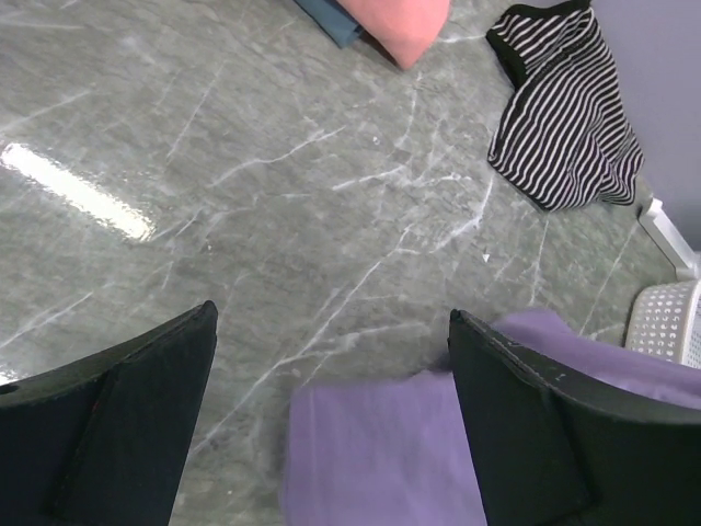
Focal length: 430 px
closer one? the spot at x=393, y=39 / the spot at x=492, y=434 The spot at x=492, y=434
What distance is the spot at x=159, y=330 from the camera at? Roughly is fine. Roughly 0.12m
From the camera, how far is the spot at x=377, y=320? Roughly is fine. Roughly 0.39m
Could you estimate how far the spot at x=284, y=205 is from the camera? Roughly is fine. Roughly 0.34m
